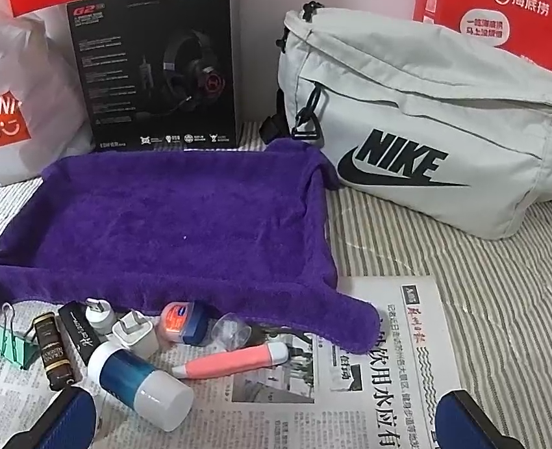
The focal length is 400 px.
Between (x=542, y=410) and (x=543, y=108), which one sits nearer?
(x=542, y=410)

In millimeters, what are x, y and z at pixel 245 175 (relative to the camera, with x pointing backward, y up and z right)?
(-461, 57, -35)

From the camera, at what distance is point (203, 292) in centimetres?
30.7

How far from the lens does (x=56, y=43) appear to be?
0.476 metres

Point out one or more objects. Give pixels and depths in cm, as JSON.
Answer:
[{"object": "small orange jar", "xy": [184, 322], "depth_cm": 29.7}, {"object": "mint binder clip", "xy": [15, 345], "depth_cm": 27.7}, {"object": "red paper bag", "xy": [505, 17], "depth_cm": 39.9}, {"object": "blue-and-white bottle", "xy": [141, 384], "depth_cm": 23.8}, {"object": "purple cloth tray", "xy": [167, 231], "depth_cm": 40.2}, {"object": "pink pen", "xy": [236, 361], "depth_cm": 27.9}]

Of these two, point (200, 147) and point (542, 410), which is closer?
point (542, 410)

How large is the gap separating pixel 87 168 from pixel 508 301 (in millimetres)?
506

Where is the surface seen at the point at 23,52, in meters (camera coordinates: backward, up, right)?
(-0.386, 0.222, -0.303)

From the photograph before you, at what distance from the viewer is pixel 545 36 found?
404mm

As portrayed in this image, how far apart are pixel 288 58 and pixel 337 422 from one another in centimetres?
36.9

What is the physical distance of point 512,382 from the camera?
0.883 feet

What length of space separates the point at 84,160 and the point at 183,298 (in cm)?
27.5

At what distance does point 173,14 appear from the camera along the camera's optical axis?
0.423 meters

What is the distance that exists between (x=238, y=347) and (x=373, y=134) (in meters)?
0.250

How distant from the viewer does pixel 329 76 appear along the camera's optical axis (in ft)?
1.350

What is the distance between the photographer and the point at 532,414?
24.4cm

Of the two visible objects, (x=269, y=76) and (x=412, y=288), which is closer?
(x=412, y=288)

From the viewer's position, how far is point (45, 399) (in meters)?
0.255
